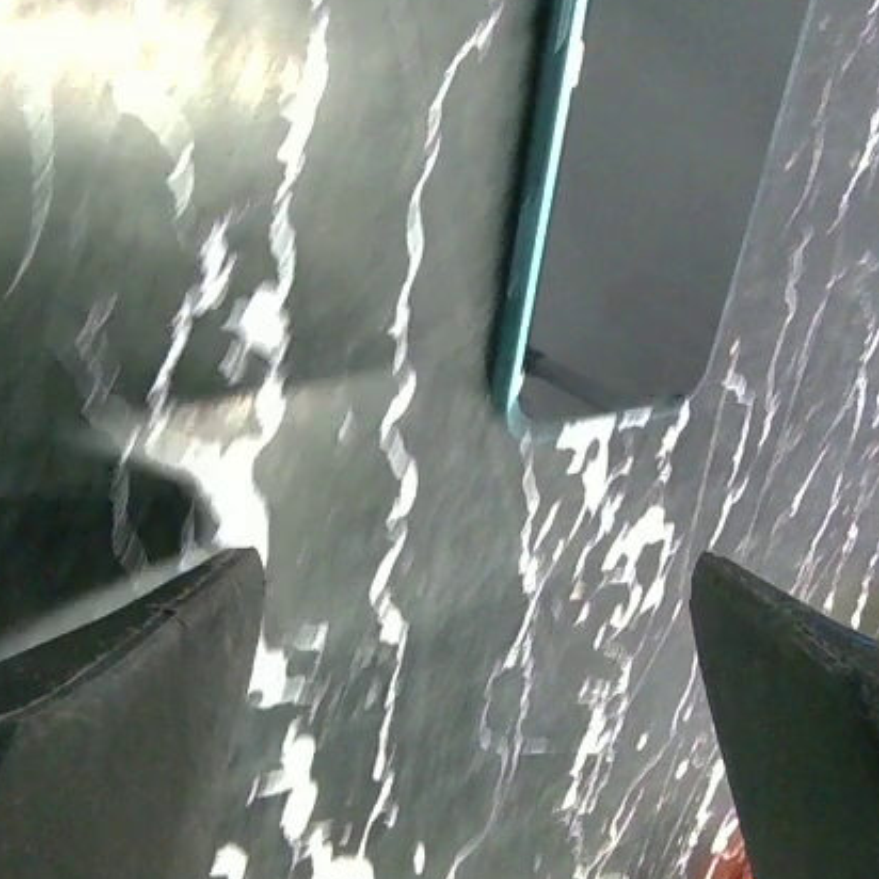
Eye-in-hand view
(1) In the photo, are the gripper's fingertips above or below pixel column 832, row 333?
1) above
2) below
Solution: 2
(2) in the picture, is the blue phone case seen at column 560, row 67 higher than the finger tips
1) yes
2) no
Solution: 1
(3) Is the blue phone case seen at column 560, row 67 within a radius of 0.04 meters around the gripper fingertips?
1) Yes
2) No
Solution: 2
